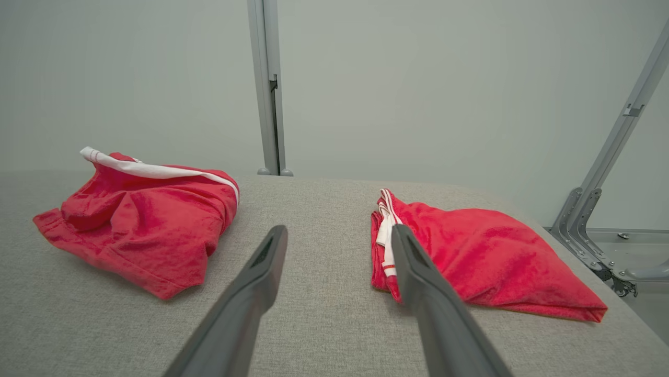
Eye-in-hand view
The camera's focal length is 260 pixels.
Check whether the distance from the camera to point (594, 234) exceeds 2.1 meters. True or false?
False.
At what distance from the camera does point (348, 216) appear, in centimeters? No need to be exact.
Around 35 centimeters.
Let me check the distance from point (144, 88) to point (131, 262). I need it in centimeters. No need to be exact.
Around 73 centimeters.
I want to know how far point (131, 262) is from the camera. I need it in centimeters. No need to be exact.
Around 20 centimeters.
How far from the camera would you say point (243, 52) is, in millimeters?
Around 663 millimeters.
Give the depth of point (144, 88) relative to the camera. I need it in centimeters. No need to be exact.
Around 70 centimeters.
